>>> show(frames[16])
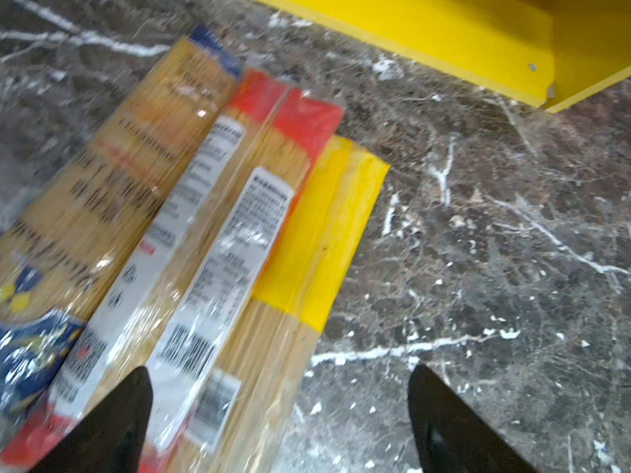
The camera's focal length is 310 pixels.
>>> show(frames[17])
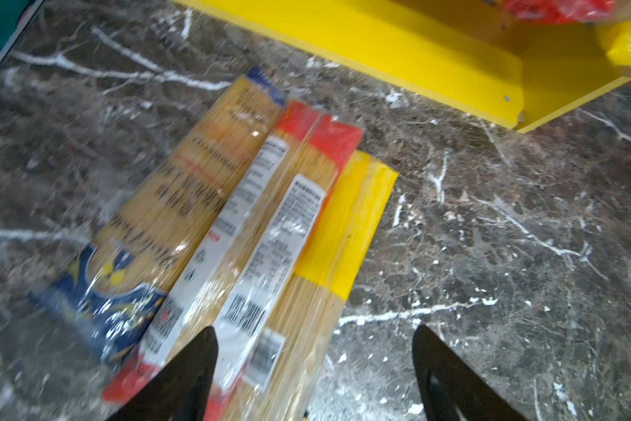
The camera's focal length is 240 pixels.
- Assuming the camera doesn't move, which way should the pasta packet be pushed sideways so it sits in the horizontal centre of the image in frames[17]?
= right
